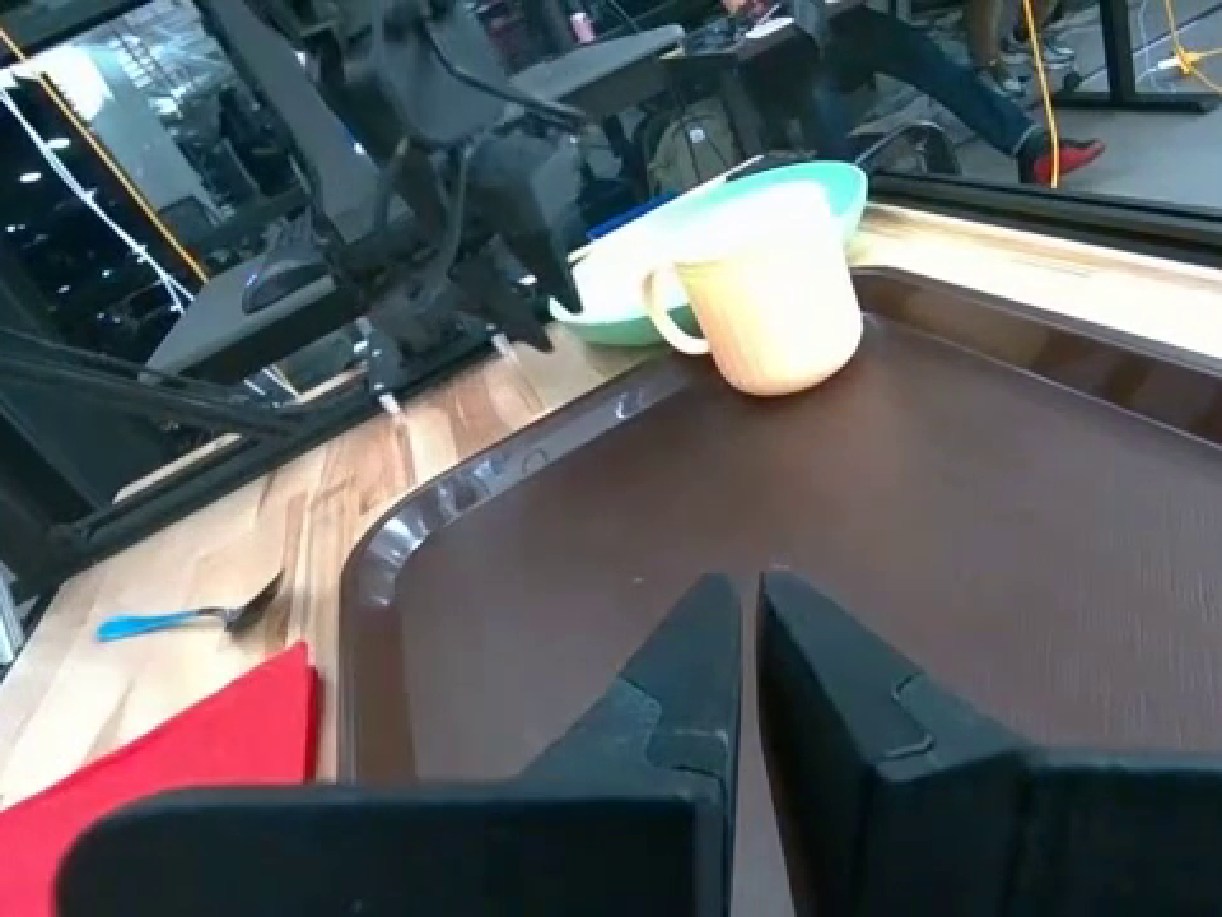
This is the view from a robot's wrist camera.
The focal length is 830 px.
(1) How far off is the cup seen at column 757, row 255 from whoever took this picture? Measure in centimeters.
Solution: The depth is 40.6 cm.
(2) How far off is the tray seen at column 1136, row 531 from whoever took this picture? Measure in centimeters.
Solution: The depth is 28.6 cm.
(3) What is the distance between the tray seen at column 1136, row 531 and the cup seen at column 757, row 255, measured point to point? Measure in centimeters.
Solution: About 20.9 cm.
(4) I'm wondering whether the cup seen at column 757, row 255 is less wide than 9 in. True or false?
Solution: True.
